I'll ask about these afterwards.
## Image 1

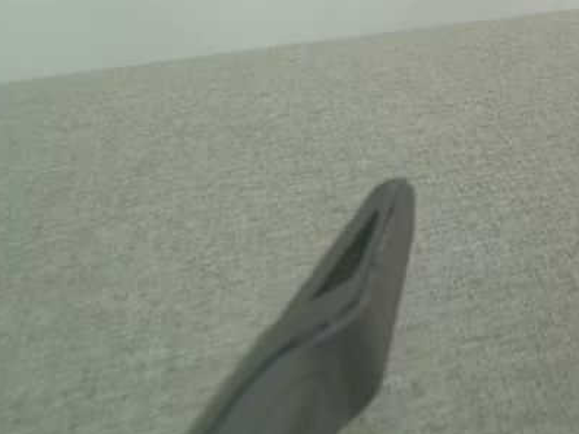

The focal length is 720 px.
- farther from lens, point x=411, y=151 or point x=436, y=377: point x=411, y=151
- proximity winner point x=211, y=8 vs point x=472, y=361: point x=472, y=361
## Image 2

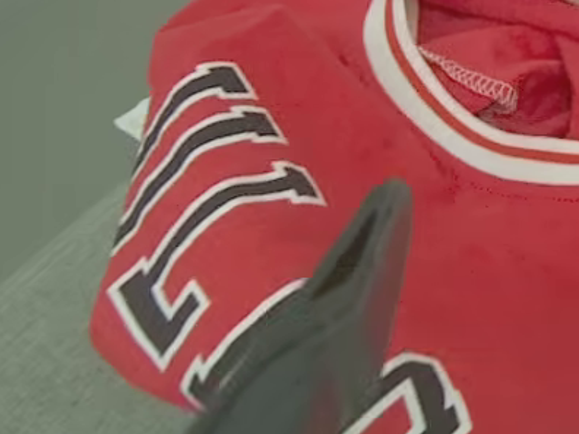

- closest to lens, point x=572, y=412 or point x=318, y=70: point x=572, y=412
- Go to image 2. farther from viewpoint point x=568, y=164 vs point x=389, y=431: point x=568, y=164
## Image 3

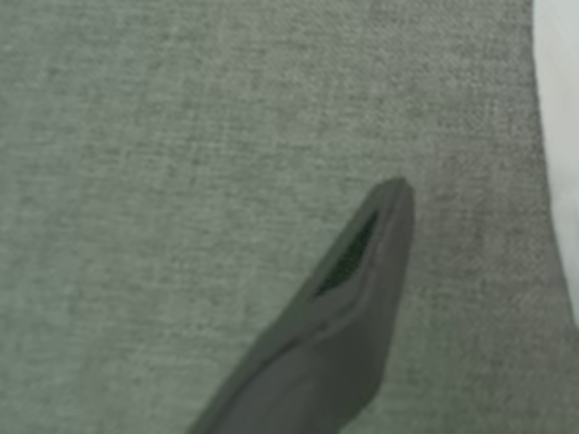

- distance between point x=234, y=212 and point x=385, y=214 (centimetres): 3.0
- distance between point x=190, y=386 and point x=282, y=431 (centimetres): 4.3
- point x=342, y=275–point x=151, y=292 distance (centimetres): 4.0
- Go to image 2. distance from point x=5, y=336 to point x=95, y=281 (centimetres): 3.1
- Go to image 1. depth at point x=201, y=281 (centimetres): 17.7
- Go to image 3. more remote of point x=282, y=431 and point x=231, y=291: point x=231, y=291
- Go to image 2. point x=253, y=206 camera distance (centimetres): 19.0
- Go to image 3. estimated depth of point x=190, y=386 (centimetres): 11.5
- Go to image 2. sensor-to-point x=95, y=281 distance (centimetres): 27.2
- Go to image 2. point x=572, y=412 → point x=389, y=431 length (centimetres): 4.3
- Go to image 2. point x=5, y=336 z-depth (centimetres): 27.1
